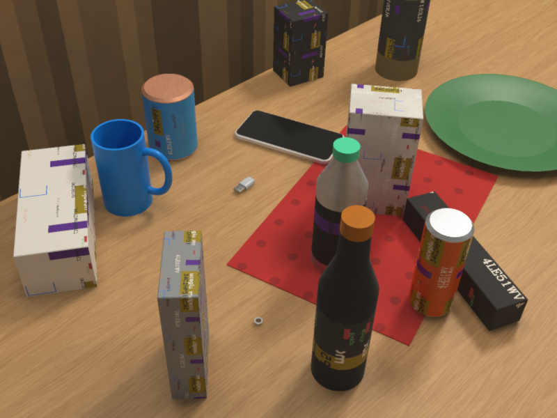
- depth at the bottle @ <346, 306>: 25.9 inches
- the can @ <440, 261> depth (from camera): 30.0 inches
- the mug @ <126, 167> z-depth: 35.2 inches
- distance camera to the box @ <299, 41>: 45.2 inches
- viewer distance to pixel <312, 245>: 34.5 inches
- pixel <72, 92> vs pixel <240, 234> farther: Pixel <72, 92>
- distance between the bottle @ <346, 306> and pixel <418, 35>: 26.0 inches
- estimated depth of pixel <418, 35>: 46.1 inches
